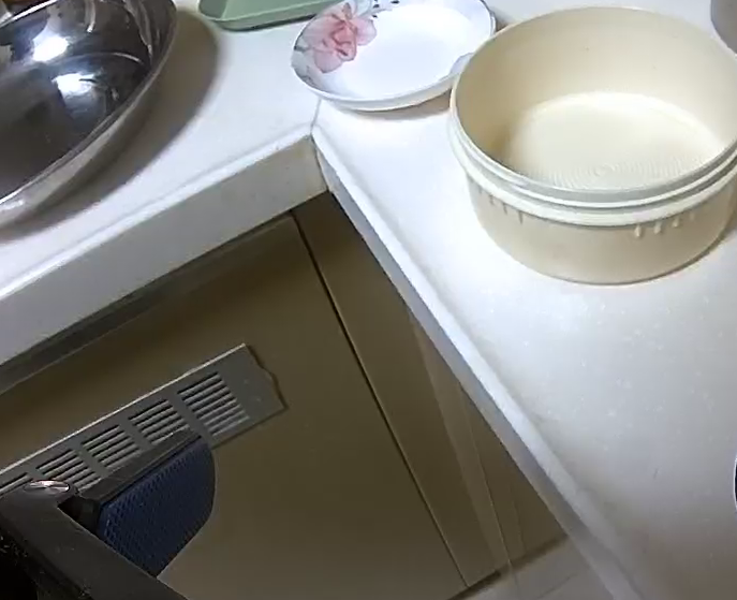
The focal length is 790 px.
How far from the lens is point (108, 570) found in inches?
2.95

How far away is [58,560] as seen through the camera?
0.248 feet

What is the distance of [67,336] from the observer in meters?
0.423

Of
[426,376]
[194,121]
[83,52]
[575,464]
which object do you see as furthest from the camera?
[426,376]

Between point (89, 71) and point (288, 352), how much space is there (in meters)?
0.218

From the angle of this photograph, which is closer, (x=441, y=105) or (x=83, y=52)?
(x=441, y=105)

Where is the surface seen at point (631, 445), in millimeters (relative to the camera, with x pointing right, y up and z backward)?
(84, -48, -248)

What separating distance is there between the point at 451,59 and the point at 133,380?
0.262 m

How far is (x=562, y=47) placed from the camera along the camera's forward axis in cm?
32.6

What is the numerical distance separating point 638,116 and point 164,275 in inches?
9.67

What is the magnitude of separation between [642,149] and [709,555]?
176 mm

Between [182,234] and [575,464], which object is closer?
[575,464]

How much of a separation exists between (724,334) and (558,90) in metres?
0.136

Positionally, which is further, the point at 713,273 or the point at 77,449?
the point at 77,449

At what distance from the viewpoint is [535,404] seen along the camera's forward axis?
265 mm

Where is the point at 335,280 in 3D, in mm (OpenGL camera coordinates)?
(-20, 12, -488)

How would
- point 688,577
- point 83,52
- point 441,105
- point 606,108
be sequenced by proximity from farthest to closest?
point 83,52
point 441,105
point 606,108
point 688,577

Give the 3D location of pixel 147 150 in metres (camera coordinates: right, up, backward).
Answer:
(-0.117, 0.076, -0.407)

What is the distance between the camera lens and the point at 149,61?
1.392 ft

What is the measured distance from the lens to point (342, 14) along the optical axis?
1.347 ft

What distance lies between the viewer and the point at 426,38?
1.333 feet

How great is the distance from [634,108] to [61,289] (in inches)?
11.18

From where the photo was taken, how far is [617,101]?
0.338 m
